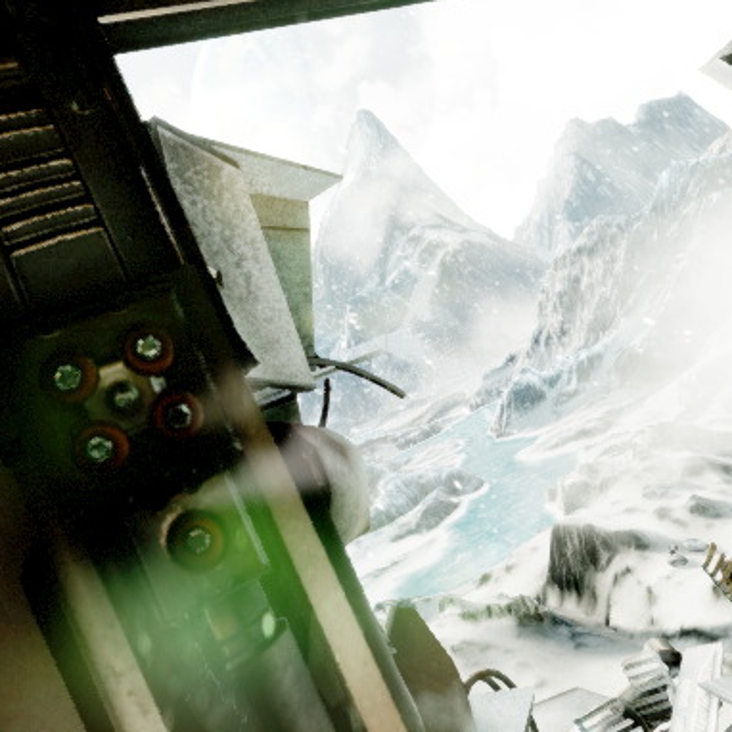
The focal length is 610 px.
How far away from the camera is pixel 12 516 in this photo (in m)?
0.81

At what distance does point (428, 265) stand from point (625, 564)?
53221 mm

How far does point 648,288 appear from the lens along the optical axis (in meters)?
18.3

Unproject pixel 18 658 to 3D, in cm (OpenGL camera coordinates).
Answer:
(-46, -39, -79)

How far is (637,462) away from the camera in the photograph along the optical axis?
242 inches

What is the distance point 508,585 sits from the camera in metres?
6.84

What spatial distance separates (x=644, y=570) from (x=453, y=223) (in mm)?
62296

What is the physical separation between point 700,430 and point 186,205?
714cm

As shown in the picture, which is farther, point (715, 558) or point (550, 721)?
point (715, 558)

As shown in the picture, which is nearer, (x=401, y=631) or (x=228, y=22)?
(x=228, y=22)

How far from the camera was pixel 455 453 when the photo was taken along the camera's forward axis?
1883 centimetres

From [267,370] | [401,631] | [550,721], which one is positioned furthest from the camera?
[550,721]

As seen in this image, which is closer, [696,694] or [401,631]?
[401,631]

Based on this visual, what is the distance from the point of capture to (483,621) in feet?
16.7

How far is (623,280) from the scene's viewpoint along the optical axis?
19.5 metres

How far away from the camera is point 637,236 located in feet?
64.5

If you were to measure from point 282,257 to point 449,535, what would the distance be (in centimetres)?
993

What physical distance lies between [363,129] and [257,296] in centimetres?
8159

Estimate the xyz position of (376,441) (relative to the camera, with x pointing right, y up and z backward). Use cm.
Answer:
(40, -310, -2486)

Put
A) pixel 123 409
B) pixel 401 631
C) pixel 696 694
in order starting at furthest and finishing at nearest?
1. pixel 696 694
2. pixel 401 631
3. pixel 123 409

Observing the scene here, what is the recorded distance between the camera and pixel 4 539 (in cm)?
81

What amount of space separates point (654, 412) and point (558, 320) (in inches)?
518

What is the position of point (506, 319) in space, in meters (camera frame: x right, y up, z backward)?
(10.78, 3.56, -47.62)
